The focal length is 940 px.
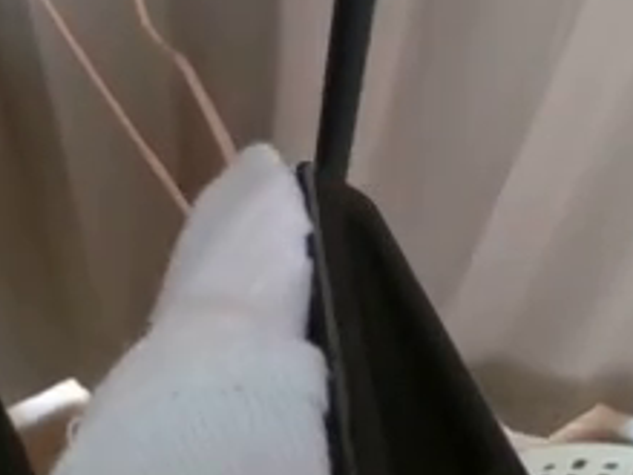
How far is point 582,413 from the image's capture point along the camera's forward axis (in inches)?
54.00

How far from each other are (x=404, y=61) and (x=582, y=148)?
203 mm

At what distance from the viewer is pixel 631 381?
1288 millimetres

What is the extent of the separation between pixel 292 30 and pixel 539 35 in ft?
0.706

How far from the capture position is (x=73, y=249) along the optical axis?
104.5 centimetres

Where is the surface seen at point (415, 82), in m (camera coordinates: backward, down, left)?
(-0.887, -0.144, -0.091)

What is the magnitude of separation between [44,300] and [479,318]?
56.0cm

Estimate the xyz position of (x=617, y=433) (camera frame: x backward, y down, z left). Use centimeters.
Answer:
(-139.9, 28.4, -43.3)

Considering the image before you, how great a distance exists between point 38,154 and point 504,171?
47.3 cm

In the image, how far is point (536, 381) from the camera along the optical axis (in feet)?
4.299

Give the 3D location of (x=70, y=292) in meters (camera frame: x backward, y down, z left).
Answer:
(-1.147, 0.069, 0.307)

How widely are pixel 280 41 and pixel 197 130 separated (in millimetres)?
168

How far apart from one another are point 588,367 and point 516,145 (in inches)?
17.73

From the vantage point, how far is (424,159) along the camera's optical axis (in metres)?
0.967

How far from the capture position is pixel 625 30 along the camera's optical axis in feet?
2.676

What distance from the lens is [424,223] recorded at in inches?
41.27

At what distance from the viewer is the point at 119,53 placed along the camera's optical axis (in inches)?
32.75

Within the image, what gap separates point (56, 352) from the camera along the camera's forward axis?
131.2 cm
